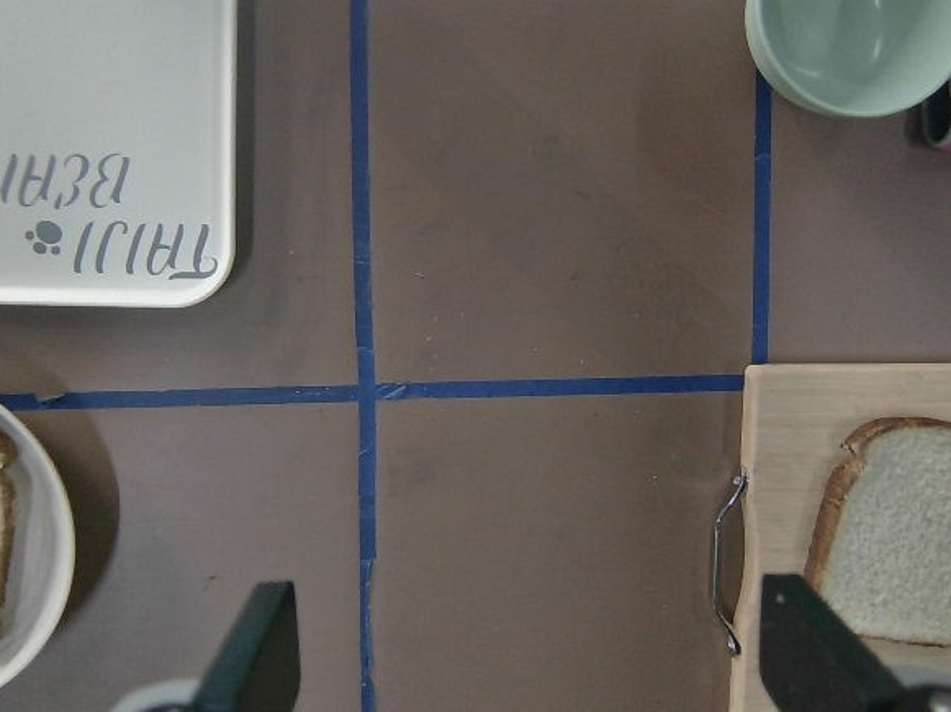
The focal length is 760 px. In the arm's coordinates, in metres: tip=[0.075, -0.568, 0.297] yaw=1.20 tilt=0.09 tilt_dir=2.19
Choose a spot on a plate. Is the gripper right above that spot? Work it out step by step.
Plate: pixel (43, 539)
Where the gripper would land: (465, 409)
Gap right in the image ≈ -0.246 m
Gap up in the image ≈ -0.071 m
Image right, in the arm's axes = (cos(yaw), sin(yaw)) = (cos(1.20), sin(1.20)) = (0.362, 0.932)
Image up, in the arm's axes = (-sin(yaw), cos(yaw)) = (-0.932, 0.362)
Move = gap right * image right + gap up * image up = -0.246 * (0.362, 0.932) + (-0.071) * (-0.932, 0.362) = (-0.023, -0.255) m
Goal = tip + move = (0.075, -0.568) + (-0.023, -0.255) = (0.052, -0.823) m
Length of the move = sqrt((-0.023)^2 + (-0.255)^2) = 0.256 m
Lined up (within 0.02 m)? 0.256 >= 0.02, so no
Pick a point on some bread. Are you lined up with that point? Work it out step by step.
Bread: pixel (897, 552)
Where the gripper would land: (465, 409)
Gap right in the image ≈ 0.255 m
Gap up in the image ≈ -0.088 m
Image right, in the arm's axes = (cos(yaw), sin(yaw)) = (cos(1.20), sin(1.20)) = (0.362, 0.932)
Image up, in the arm's axes = (-sin(yaw), cos(yaw)) = (-0.932, 0.362)
Move = gap right * image right + gap up * image up = 0.255 * (0.362, 0.932) + (-0.088) * (-0.932, 0.362) = (0.174, 0.206) m
Goal = tip + move = (0.075, -0.568) + (0.174, 0.206) = (0.249, -0.362) m
Length of the move = sqrt(0.174^2 + 0.206^2) = 0.270 m
Lined up (within 0.02 m)? 0.270 >= 0.02, so no
